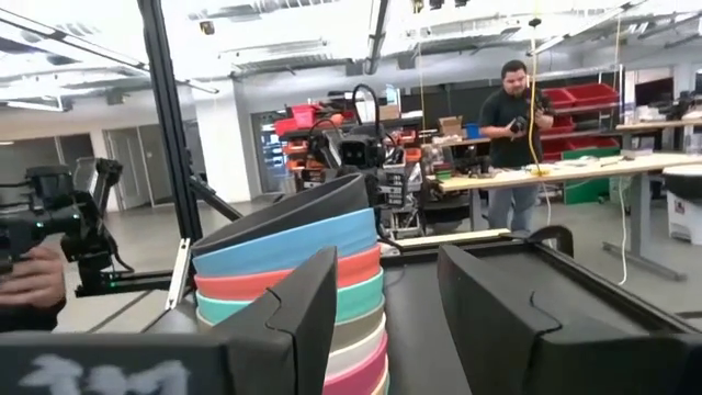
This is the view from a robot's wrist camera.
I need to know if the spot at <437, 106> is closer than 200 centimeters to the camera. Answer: No.
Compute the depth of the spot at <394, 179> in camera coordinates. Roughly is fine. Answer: 58 centimeters.
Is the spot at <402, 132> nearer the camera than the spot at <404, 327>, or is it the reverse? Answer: The spot at <404, 327>.
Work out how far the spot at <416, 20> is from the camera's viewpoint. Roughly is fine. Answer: 467 centimeters.
